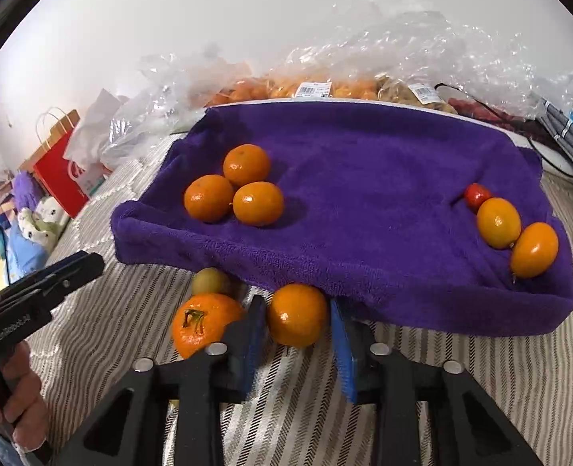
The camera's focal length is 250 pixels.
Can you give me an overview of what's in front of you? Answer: I see a purple fabric-like bin on a striped cloth, with several small round fruits inside it and a few more on the cloth in front. My black gripper fingers are around one of the orange fruits outside the bin. Clear plastic bags with more items lie behind the bin, and part of a hand is visible at the left edge.
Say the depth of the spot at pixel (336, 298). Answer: 111 mm, roughly.
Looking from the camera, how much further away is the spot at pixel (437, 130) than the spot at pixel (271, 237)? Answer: Depth difference is 35 mm.
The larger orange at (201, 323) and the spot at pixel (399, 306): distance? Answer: I get 95 mm.
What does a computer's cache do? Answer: It keeps recently or frequently used data close at hand so it can be accessed faster.
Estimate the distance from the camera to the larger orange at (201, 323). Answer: Somewhere near 105 mm.
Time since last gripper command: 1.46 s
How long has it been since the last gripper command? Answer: 1.46 s
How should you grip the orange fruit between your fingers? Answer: I should close on it gently and evenly so it doesn't get bruised or squashed.
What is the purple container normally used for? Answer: Storing and organizing things
